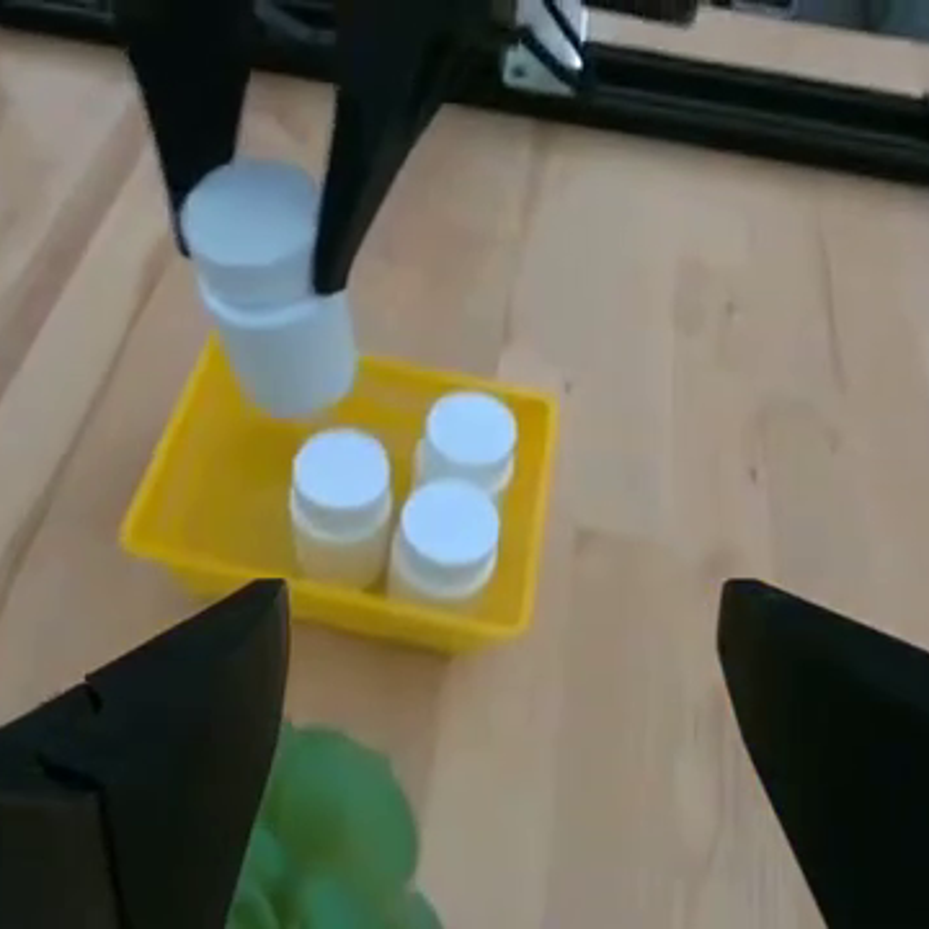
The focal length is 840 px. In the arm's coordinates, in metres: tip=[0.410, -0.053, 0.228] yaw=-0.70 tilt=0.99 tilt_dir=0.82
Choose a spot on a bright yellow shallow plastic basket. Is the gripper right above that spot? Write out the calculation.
Bright yellow shallow plastic basket: pixel (205, 525)
Where the gripper would land: (400, 907)
Gap right in the picture ≈ -0.090 m
Gap up in the picture ≈ 0.148 m
Picture right, in the arm's axes = (cos(yaw), sin(yaw)) = (cos(-0.70), sin(-0.70)) = (0.765, -0.644)
Picture up, in the arm's axes = (-sin(yaw), cos(yaw)) = (0.644, 0.765)
Move = gap right * picture right + gap up * picture up = -0.090 * (0.765, -0.644) + 0.148 * (0.644, 0.765) = (0.026, 0.171) m
Target = tip + move = (0.410, -0.053) + (0.026, 0.171) = (0.436, 0.118) m
Distance to move = sqrt(0.026^2 + 0.171^2) = 0.173 m
Lined up (within 0.02 m)? 0.173 >= 0.02, so no
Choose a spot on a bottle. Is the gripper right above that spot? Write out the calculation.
Bottle: pixel (344, 473)
Where the gripper would land: (400, 907)
Gap right in the picture ≈ -0.028 m
Gap up in the picture ≈ 0.132 m
Picture right, in the arm's axes = (cos(yaw), sin(yaw)) = (cos(-0.70), sin(-0.70)) = (0.765, -0.644)
Picture up, in the arm's axes = (-sin(yaw), cos(yaw)) = (0.644, 0.765)
Move = gap right * picture right + gap up * picture up = -0.028 * (0.765, -0.644) + 0.132 * (0.644, 0.765) = (0.064, 0.119) m
Target = tip + move = (0.410, -0.053) + (0.064, 0.119) = (0.474, 0.066) m
Distance to move = sqrt(0.064^2 + 0.119^2) = 0.135 m
Lined up (within 0.02 m)? 0.135 >= 0.02, so no
